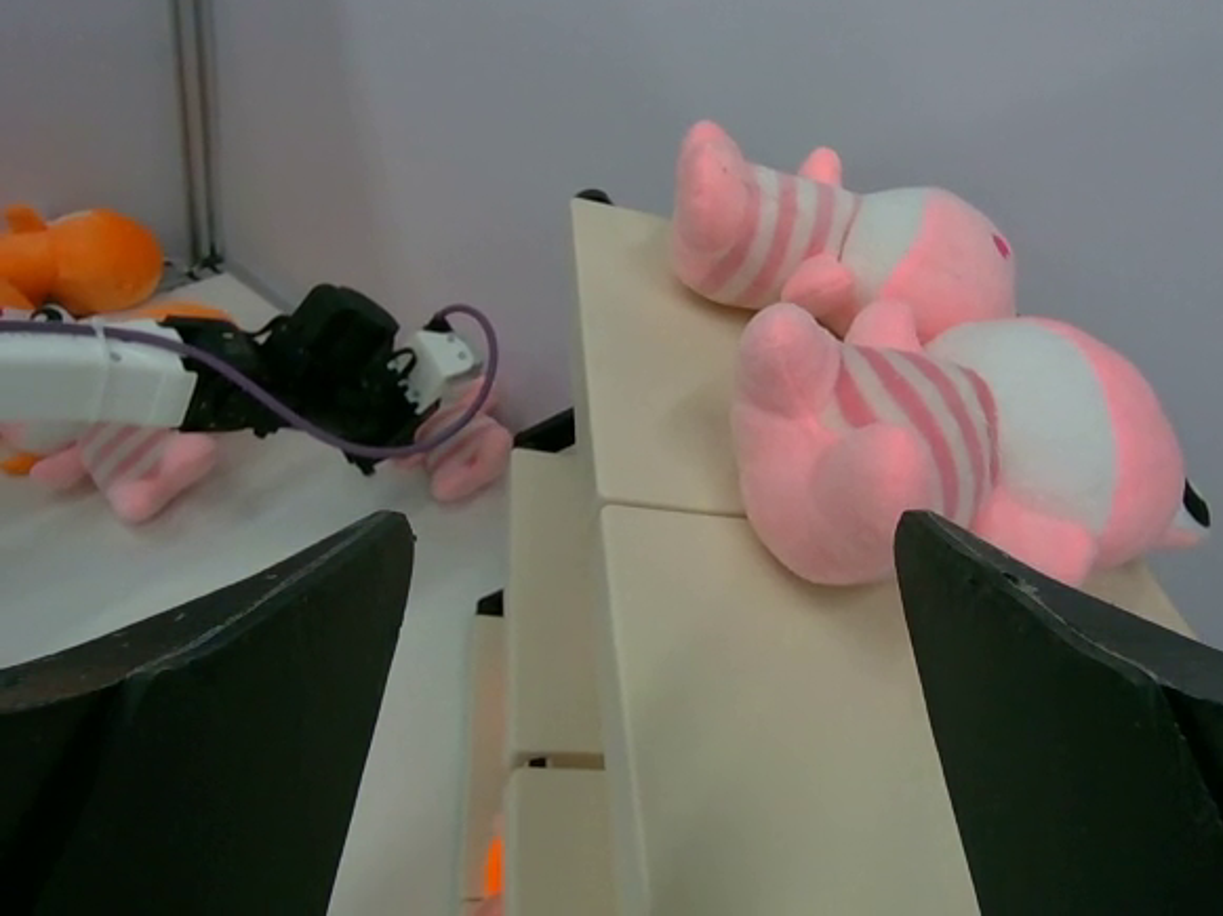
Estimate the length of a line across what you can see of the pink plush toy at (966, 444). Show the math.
Real span ≈ 15.7 cm
Edge pixels: (735, 444), (1177, 444)
Apparent span = 1177 - 735 = 442 px
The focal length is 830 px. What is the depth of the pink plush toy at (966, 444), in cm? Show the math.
Distance from the camera = focal length · real span / apparent span = 830 · 15.7 / 442 = 29.5 cm
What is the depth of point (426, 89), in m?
0.757
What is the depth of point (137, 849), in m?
0.072
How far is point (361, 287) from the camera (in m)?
0.931
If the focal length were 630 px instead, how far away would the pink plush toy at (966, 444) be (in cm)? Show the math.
Distance from the camera = focal length · real span / apparent span = 630 · 15.7 / 442 = 22.4 cm
